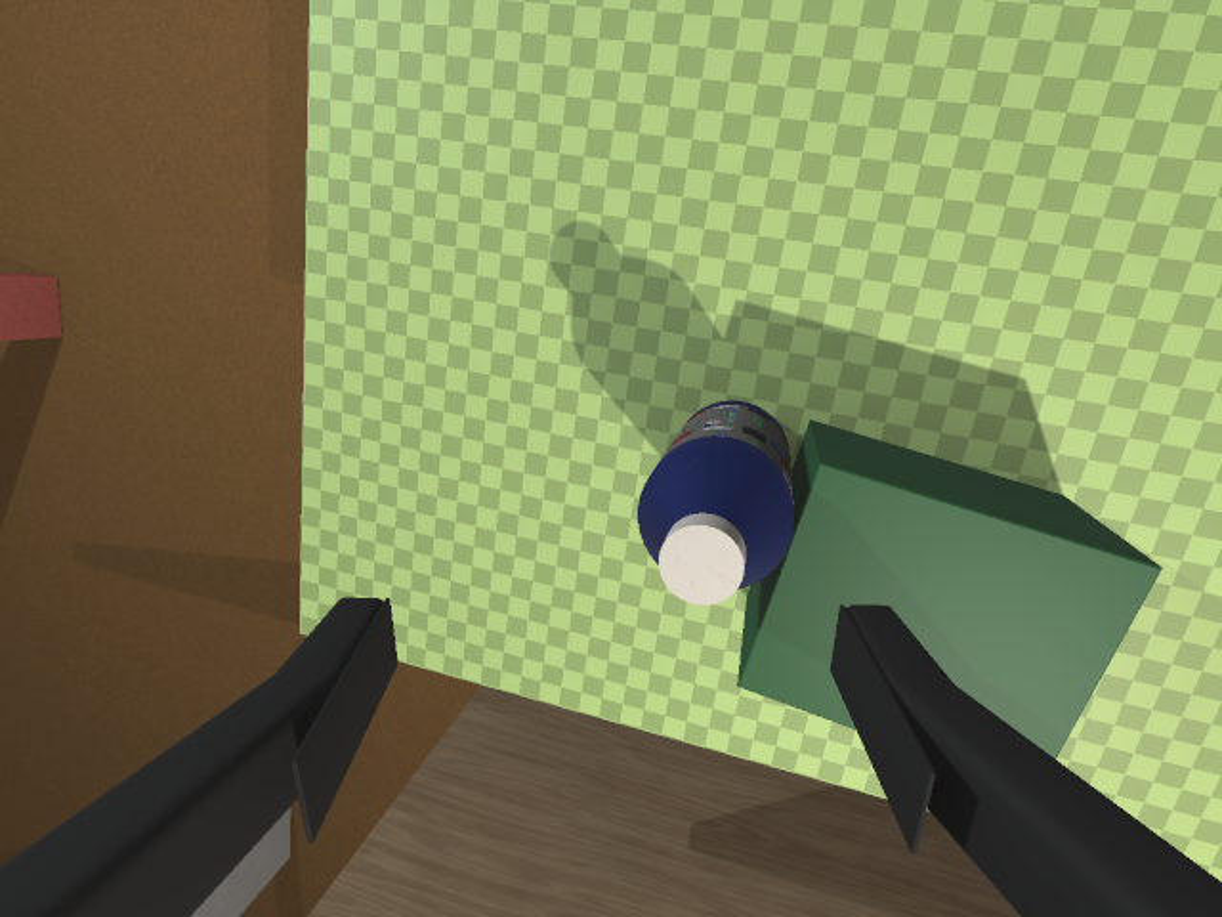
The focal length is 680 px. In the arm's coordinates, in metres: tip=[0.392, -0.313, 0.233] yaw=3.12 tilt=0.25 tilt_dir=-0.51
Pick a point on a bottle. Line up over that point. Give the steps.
Bottle: at (718, 503)
Spot straight below the gripper: (729, 392)
Error right in the picture ≈ 0.007 m
Error up in the picture ≈ -0.021 m
Picture right, in the arm's axes = (cos(yaw), sin(yaw)) = (cos(3.12), sin(3.12)) = (-1.000, 0.022)
Picture up, in the arm's axes = (-sin(yaw), cos(yaw)) = (-0.022, -1.000)
Move = error right × picture right + error up × picture up = 0.007 × (-1.000, 0.022) + (-0.021) × (-0.022, -1.000) = (-0.007, 0.021) m
Goal = tip + move = (0.392, -0.313) + (-0.007, 0.021) = (0.385, -0.292) m
Distance to move = √((-0.007)² + 0.021²) = 0.022 m
Lined up before moving (within 0.02 m)? 0.022 ≥ 0.02, so no
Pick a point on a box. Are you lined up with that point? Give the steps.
Box: at (949, 575)
Spot straight below the gripper: (729, 392)
Error right in the picture ≈ 0.100 m
Error up in the picture ≈ -0.058 m
Picture right, in the arm's axes = (cos(yaw), sin(yaw)) = (cos(3.12), sin(3.12)) = (-1.000, 0.022)
Picture up, in the arm's axes = (-sin(yaw), cos(yaw)) = (-0.022, -1.000)
Move = error right × picture right + error up × picture up = 0.100 × (-1.000, 0.022) + (-0.058) × (-0.022, -1.000) = (-0.099, 0.060) m
Goal = tip + move = (0.392, -0.313) + (-0.099, 0.060) = (0.293, -0.253) m
Distance to move = √((-0.099)² + 0.060²) = 0.116 m
Lined up (within 0.02 m)? 0.116 ≥ 0.02, so no
